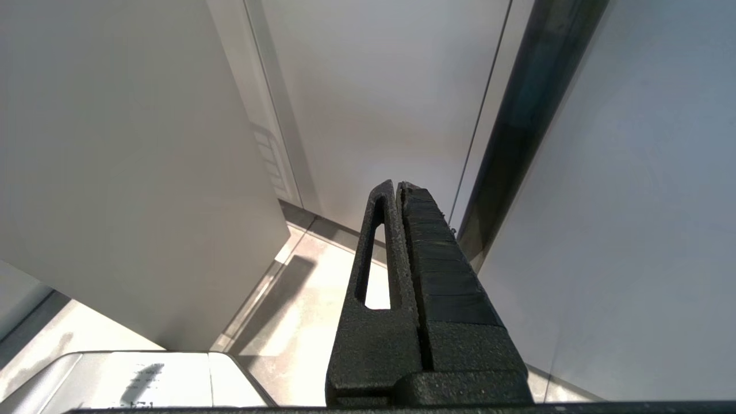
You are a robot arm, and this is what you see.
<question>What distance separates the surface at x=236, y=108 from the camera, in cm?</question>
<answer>It's 48.8 centimeters away.</answer>
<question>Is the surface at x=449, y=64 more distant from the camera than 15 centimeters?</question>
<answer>Yes</answer>
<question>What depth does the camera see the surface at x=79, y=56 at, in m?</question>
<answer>Roughly 0.295 meters from the viewpoint.</answer>
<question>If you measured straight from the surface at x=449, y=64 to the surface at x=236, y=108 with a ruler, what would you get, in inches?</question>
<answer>Somewhere around 11.1 inches.</answer>
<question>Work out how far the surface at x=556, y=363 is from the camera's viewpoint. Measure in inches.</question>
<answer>Approximately 24.2 inches.</answer>
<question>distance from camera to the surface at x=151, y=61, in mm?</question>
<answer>Roughly 353 millimeters from the viewpoint.</answer>
